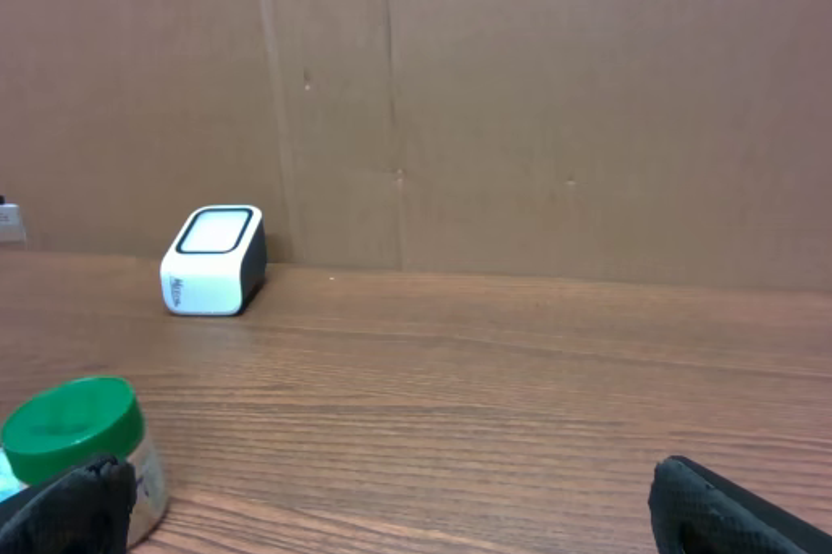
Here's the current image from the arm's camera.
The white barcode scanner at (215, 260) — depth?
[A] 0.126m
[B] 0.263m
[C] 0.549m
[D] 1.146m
[C]

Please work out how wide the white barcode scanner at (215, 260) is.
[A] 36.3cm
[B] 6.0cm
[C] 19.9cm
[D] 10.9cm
[D]

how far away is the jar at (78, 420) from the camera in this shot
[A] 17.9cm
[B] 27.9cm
[B]

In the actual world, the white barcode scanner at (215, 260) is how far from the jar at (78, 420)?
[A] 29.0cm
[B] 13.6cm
[A]

